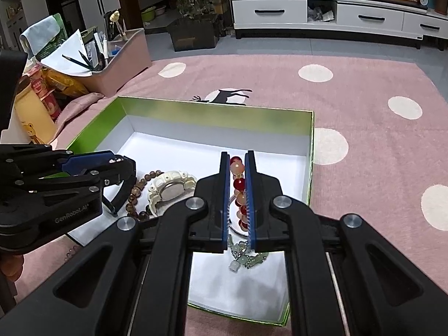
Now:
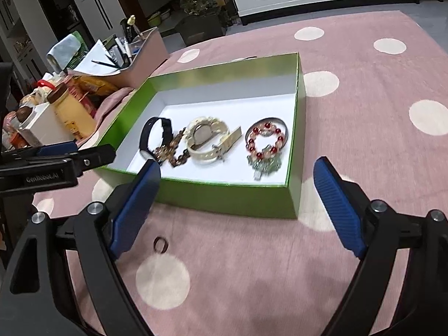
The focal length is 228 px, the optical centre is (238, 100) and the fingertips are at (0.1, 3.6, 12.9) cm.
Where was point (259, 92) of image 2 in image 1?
[253, 145]
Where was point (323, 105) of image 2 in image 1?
[327, 177]
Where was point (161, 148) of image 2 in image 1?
[119, 194]
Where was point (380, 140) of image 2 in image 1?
[387, 234]
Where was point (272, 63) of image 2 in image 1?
[276, 117]
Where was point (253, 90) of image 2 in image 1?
[245, 141]
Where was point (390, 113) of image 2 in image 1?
[401, 199]
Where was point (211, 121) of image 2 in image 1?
[185, 179]
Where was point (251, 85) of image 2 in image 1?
[244, 135]
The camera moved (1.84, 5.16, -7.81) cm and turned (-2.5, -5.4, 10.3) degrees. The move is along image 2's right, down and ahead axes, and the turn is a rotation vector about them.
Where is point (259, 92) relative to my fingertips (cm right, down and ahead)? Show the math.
Same point in image 1: (253, 145)
Lens distortion: small
Without the rotation = (253, 145) rotated by (2.5, 5.4, -10.3) degrees = (281, 130)
Parallax in y = 130 − 92 = 38 px
Pixels from centre = 130 − 100 = 30 px
Depth = (focal length × move down − pixels from centre × move ahead) / parallax = (228 × 5.16 − 30 × (-7.81)) / 38 = (1176.48 − (-234.3)) / 38 = 1410.78 / 38 = 37.1 cm
Right of the camera = (x − centre x) × depth / focal length = (259 − 238) × 37.1 / 228 = 3.4 cm
Down from the camera = (y − centre y) × depth / focal length = (92 − 100) × 37.1 / 228 = -1.3 cm
Offset = (right, down, depth) − fingertips = (3.4, -1.3, 37.1) − (0.1, 3.6, 12.9) = (3.3, -4.9, 24.2) cm
Would the fingertips close on that exact spot? no
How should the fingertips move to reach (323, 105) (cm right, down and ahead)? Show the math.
Same point in image 1: (327, 177)
Lens distortion: too large to triangulate
Depth by eye ≈ 31.3 cm
Right of the camera ≈ 12.2 cm
Down from the camera ≈ 0.7 cm
Offset = (right, down, depth) − fingertips = (12.2, 0.7, 31.3) − (0.1, 3.6, 12.9) = (12.1, -2.9, 18.4) cm
Would the fingertips close on that exact spot? no
